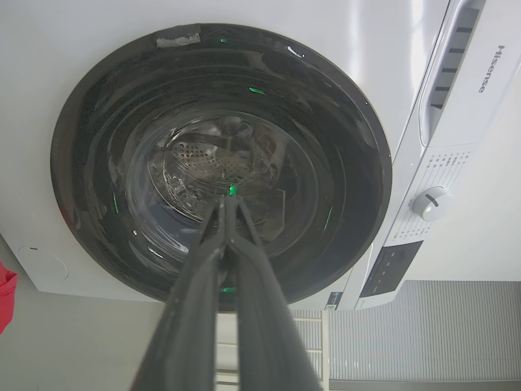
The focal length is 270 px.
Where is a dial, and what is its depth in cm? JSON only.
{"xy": [432, 202], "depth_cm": 42.6}
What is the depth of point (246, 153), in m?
0.416
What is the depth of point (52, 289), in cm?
60.5
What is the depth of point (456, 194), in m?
0.456
